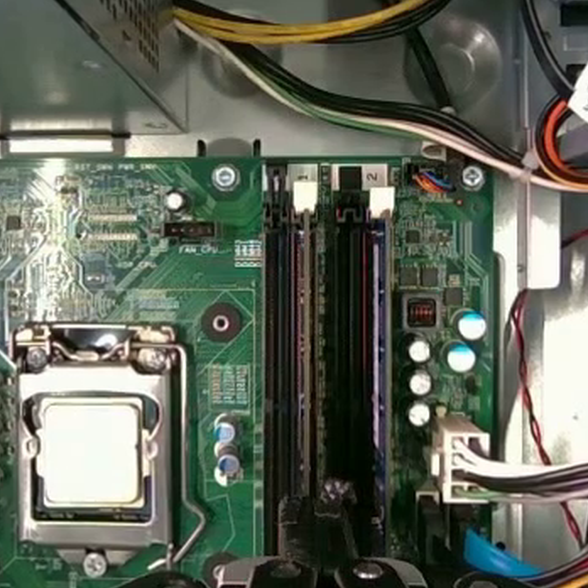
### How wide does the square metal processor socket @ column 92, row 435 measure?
Width-wise, the square metal processor socket @ column 92, row 435 comes in at 3 cm.

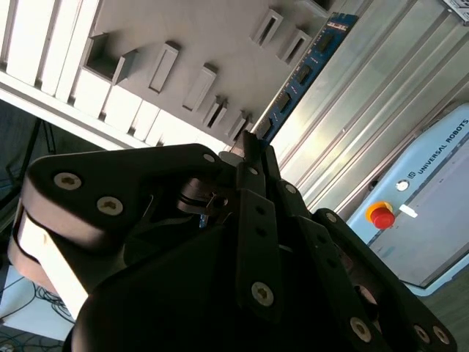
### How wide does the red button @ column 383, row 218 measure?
Width-wise, the red button @ column 383, row 218 comes in at 3 cm.

